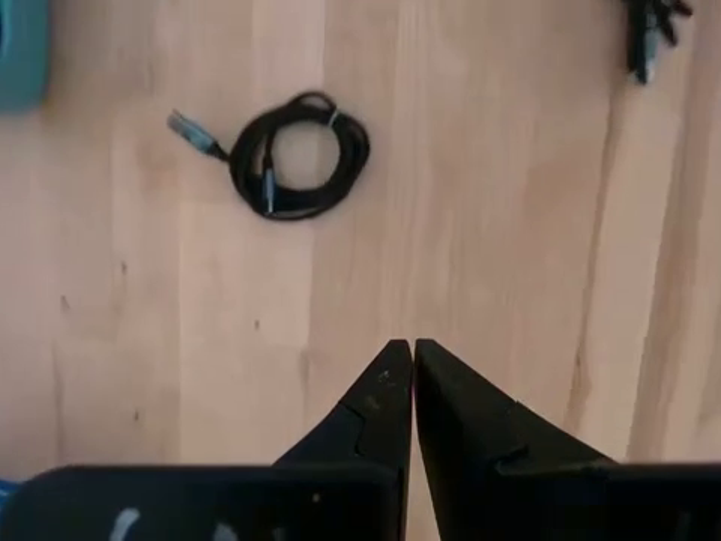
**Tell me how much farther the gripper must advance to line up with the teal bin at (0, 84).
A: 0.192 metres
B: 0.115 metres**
A

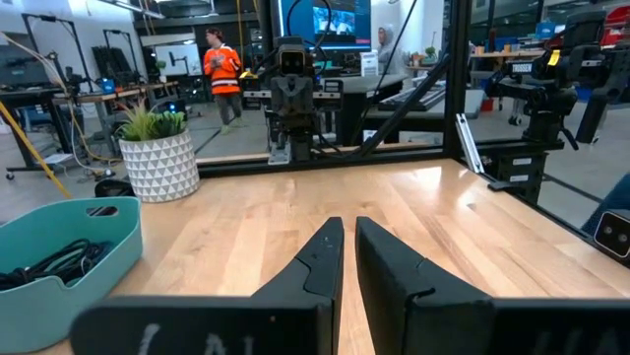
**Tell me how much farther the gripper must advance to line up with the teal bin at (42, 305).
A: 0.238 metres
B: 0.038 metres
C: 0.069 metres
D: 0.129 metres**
D

